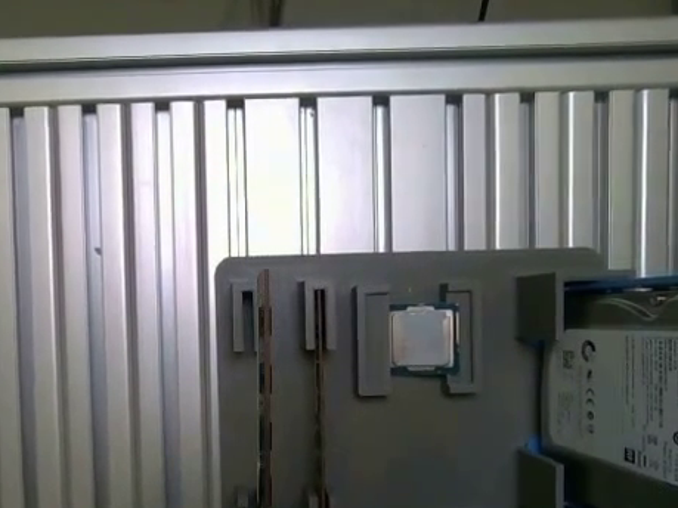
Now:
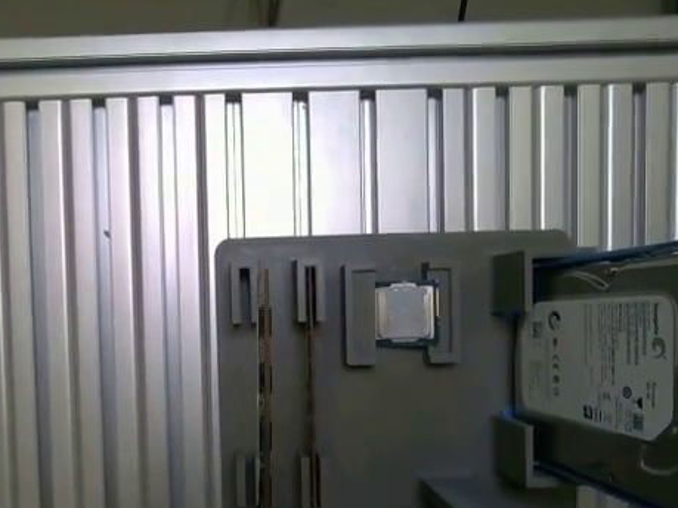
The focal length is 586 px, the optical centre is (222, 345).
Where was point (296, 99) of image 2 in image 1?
[303, 105]
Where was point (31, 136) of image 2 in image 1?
[16, 145]
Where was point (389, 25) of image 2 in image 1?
[404, 26]
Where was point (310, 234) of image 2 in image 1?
[319, 252]
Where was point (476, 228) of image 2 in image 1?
[498, 245]
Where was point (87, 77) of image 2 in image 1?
[77, 81]
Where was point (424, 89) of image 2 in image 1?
[442, 95]
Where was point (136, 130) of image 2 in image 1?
[130, 139]
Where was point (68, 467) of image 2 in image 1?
[56, 503]
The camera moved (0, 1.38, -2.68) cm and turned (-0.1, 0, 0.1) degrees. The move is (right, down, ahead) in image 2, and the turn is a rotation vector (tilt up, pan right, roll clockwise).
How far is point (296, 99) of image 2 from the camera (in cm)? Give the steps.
Match in image 1: (303, 105)
Lens distortion: small
With the camera's turn undone = (303, 105) rotated by (0.1, 0, -0.1) degrees = (303, 104)
Shift in x = 303 - 296 = 7 px, too small to triangulate
Depth by eye ~ 34.0 cm
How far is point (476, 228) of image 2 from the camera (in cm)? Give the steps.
Match in image 1: (498, 245)
Lens distortion: small
With the camera's turn undone = (498, 245) rotated by (0.1, 0, -0.1) degrees = (498, 243)
Shift in x = 498 - 476 = 22 px
Pixels from centre = 498 - 222 = 276 px
Depth = (focal length * move right - pixels from centre * move ahead) / shift = (586 * 0 - 276 * (-2.68)) / 22 = (0 - (-739.68)) / 22 = 739.68 / 22 = 33.6 cm
